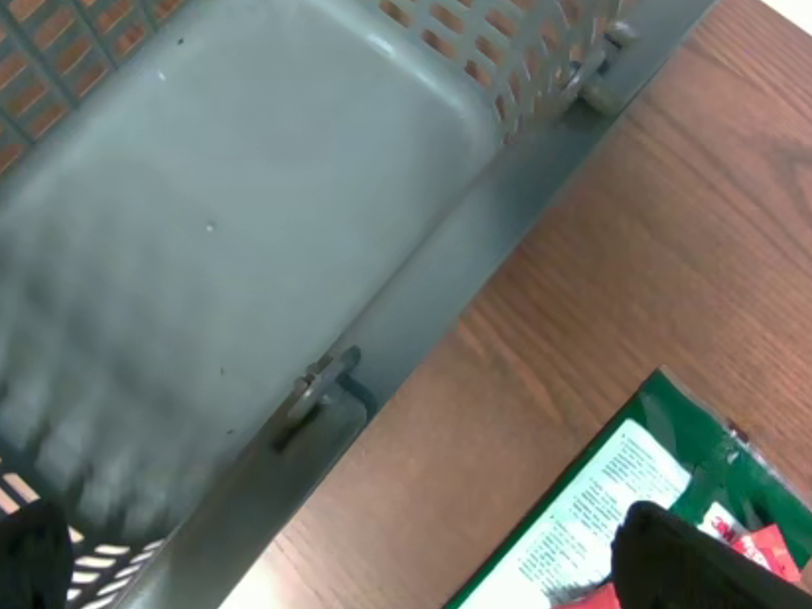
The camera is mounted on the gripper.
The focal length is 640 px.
Operator: Suppose someone pokes the green packet located at (586,521) so it slides right in the picture; does it go away from the centre or toward the centre of the frame?
Robot: Away from the centre
Operator: If this photo were printed on thin paper, held up to a light and viewed from the back, on which side would the green packet located at (586,521) be: right or left?
Robot: Left
